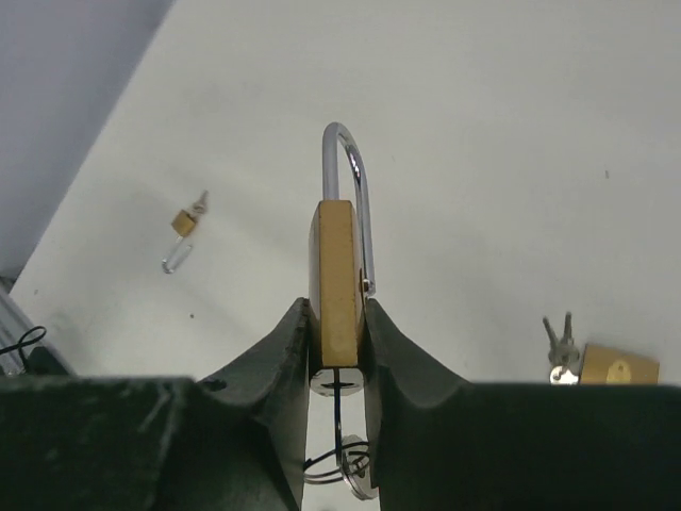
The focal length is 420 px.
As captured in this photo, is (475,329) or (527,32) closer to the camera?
(475,329)

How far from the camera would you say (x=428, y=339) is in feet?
1.316

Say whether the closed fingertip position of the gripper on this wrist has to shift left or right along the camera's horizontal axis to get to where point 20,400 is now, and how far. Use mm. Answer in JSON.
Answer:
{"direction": "left", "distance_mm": 25}

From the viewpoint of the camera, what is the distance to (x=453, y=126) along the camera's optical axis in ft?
1.449

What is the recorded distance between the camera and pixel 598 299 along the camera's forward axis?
1.156 feet

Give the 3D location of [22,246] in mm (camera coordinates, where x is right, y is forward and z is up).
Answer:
(-582, 747, 22)

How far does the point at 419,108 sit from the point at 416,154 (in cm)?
5.7

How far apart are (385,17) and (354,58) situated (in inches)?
2.45

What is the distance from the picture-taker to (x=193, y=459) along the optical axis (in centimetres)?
3.3

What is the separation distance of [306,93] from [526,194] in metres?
0.301

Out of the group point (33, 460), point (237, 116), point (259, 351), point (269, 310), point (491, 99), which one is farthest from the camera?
point (237, 116)

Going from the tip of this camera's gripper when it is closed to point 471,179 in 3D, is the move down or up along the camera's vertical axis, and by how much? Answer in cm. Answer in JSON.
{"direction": "up", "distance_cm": 9.8}

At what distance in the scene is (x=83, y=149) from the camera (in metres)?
0.756

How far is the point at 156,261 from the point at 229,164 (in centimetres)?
16.6

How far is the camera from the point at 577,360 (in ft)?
1.128

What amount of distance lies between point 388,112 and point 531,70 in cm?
15.3

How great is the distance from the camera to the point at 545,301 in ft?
1.208

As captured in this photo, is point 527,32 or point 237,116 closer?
point 527,32

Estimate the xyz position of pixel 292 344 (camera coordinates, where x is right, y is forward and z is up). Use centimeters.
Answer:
(-1.2, 10.0, -2.1)

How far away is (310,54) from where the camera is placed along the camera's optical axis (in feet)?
1.789

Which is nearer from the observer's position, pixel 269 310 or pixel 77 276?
pixel 269 310

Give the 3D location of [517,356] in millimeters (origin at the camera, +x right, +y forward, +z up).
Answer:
(156, 367, -87)

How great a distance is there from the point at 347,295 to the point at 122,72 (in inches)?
33.11

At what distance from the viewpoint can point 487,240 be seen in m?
0.400

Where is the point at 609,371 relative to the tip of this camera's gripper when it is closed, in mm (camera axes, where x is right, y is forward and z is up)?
(212, 173, -71)

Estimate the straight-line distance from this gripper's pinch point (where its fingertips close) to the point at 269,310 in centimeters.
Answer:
34.2

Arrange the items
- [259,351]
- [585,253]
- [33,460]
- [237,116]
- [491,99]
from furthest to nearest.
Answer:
[237,116]
[491,99]
[585,253]
[259,351]
[33,460]
